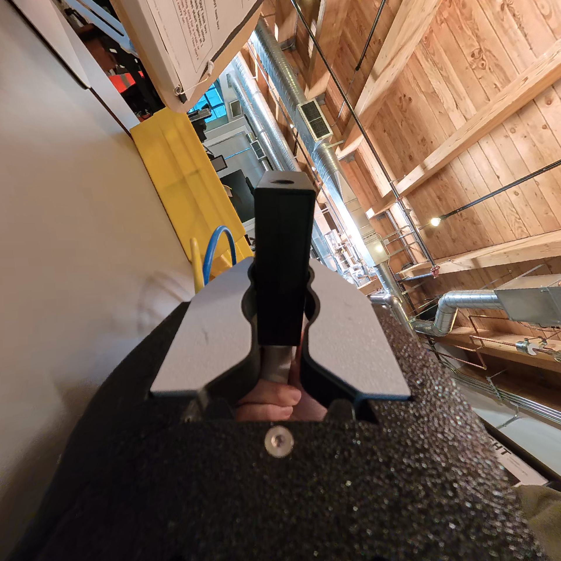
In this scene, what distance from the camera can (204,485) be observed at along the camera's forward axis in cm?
4.3

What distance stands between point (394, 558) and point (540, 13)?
10.390ft

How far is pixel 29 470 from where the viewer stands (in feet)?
0.23

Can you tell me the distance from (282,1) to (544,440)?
6844mm

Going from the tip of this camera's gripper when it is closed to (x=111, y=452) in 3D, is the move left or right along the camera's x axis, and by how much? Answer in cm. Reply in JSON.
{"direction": "left", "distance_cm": 3.6}

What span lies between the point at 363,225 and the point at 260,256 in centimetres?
416.3

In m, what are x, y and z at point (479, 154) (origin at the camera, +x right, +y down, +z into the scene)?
(2.120, -1.340, 2.502)

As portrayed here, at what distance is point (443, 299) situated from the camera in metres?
2.87

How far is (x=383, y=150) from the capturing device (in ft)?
12.29

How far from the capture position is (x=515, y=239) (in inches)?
100.93

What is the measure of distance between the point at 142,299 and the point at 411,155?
4.08 m

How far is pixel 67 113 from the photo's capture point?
0.21m

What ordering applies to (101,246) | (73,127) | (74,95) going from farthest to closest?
(74,95), (73,127), (101,246)

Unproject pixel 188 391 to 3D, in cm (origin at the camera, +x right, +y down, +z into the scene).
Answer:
(-2.4, 2.9, 6.2)

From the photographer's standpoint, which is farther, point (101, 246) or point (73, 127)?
point (73, 127)

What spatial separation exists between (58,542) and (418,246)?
4.70 meters

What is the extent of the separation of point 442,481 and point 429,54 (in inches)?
149.22

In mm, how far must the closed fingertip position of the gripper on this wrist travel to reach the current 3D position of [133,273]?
127

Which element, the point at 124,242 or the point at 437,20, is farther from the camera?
the point at 437,20

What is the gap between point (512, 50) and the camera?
191.3 cm

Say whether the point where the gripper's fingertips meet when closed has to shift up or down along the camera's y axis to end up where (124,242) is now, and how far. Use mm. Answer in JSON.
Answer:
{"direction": "up", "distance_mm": 21}

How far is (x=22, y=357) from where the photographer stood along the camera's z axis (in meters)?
0.08

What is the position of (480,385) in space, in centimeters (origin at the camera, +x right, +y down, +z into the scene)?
(278.5, 146.5, 327.3)

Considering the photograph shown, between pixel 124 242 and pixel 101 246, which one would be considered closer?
pixel 101 246

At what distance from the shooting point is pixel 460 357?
12.380 ft

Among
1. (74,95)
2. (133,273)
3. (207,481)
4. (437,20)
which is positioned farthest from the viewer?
(437,20)

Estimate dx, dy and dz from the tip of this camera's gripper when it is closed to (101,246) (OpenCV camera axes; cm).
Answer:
(-12.5, -1.3, 2.2)
